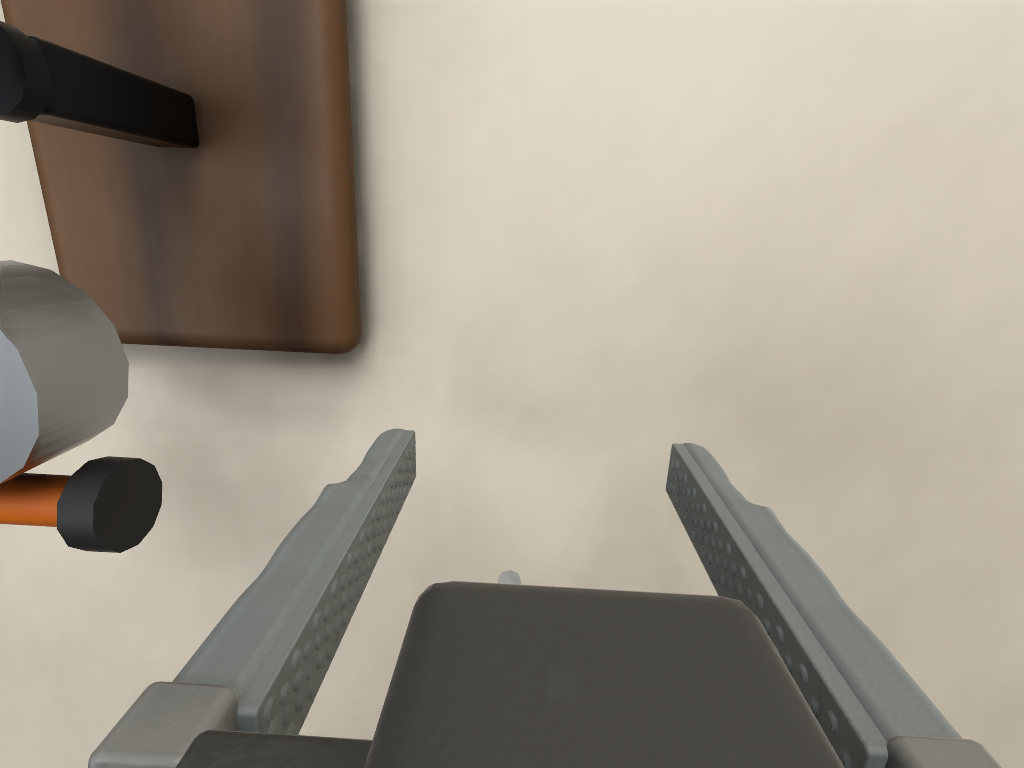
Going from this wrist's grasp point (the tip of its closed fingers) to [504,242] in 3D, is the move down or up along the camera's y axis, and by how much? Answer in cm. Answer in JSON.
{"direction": "up", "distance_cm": 7.8}

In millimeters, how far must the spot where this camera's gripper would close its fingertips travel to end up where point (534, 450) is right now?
52

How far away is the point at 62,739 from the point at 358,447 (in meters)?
0.249

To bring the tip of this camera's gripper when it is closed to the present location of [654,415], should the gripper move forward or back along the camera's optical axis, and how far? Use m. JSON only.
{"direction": "forward", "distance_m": 0.045}

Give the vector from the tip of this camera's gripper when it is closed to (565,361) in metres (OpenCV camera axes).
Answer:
(0.012, -0.034, 0.040)

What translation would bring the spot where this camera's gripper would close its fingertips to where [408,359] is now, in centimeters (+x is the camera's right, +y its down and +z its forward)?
(-5.1, -3.4, 4.2)

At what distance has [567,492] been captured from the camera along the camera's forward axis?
8.81 inches

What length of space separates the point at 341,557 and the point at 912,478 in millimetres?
231

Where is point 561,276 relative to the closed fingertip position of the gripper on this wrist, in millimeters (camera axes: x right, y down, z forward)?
(9, -66, 30)

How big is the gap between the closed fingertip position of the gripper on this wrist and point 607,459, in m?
0.061

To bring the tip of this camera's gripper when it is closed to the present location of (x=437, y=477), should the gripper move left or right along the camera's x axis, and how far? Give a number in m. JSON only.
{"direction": "left", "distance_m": 0.042}

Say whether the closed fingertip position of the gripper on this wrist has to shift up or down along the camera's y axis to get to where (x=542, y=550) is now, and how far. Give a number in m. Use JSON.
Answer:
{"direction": "down", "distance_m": 0.051}

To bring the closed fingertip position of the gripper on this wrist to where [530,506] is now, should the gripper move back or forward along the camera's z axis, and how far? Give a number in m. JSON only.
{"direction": "forward", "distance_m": 0.060}

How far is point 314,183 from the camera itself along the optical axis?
6.82 inches

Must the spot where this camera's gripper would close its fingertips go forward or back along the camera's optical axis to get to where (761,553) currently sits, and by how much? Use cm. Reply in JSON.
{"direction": "back", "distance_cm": 6.0}

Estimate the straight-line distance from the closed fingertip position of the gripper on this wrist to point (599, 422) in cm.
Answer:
5.5

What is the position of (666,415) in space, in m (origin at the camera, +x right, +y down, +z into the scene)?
(0.063, 0.013, 0.212)

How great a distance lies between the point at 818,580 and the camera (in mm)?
100

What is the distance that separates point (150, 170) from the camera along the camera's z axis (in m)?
0.174

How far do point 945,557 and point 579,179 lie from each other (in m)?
0.227
